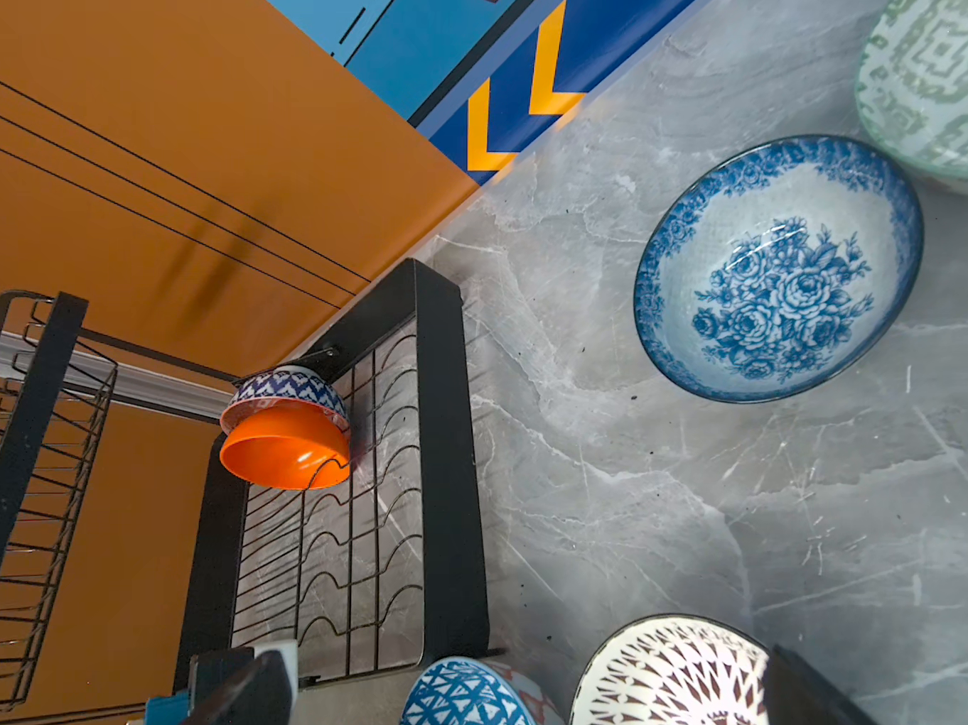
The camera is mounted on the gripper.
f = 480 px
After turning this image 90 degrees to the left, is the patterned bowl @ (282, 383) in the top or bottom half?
Bottom

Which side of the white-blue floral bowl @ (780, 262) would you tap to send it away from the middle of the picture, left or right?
Left

